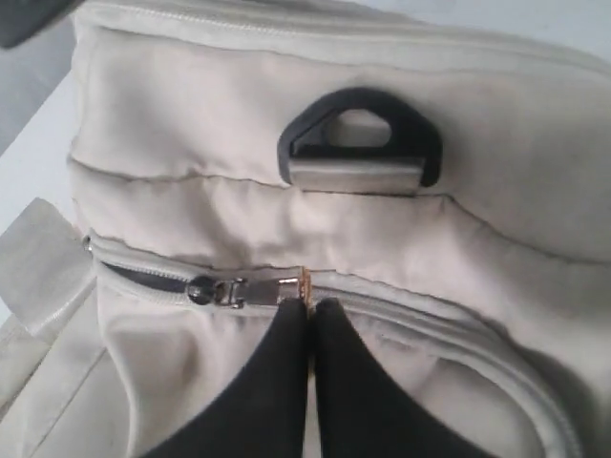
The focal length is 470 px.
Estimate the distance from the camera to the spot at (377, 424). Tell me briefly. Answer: It's about 2.6 inches away.
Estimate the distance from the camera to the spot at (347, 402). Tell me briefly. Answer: It's about 2.9 inches away.
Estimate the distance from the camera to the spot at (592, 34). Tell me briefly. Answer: It's about 12.7 inches away.
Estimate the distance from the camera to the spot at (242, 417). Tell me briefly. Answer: It's about 2.7 inches away.
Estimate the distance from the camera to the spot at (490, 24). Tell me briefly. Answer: It's about 14.3 inches away.
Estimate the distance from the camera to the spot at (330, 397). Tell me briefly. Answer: It's about 3.0 inches away.
